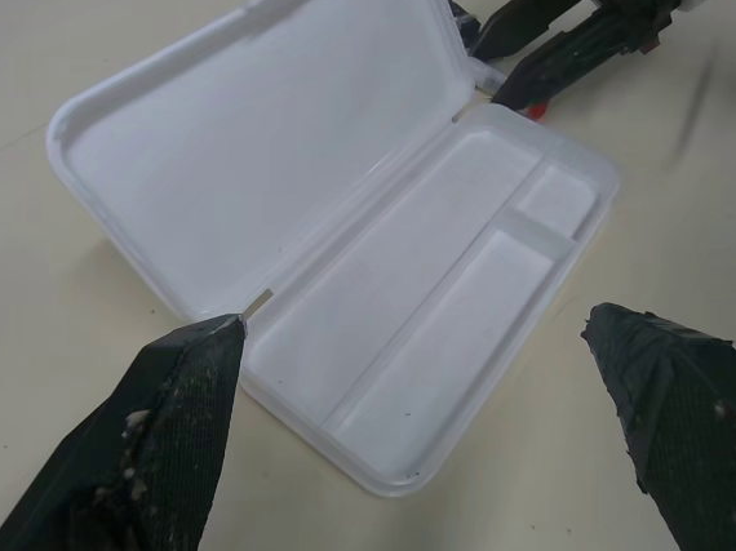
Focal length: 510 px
When point 409,103 and point 265,347 are compared by camera distance, the farther is point 409,103.
The distance between the lens and point 63,165 is 149 mm.
Point 403,187 lies at roughly 249 mm from the camera.
The straight-line distance between point 63,165 and point 313,350 is 104 mm.
In the comparison between point 687,124 and point 313,350, the closer to the camera is point 313,350.
